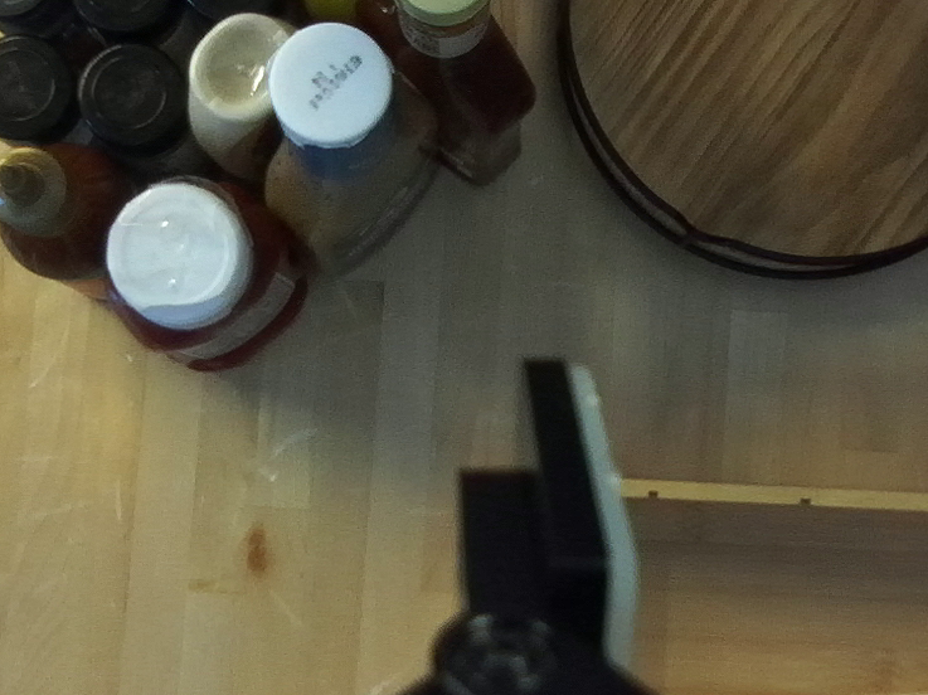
How wide does the white lid at pixel (176, 247) measure? 5.5 centimetres.
how far away is the white lid at pixel (176, 247) from the camera in this shot 49.4 centimetres.
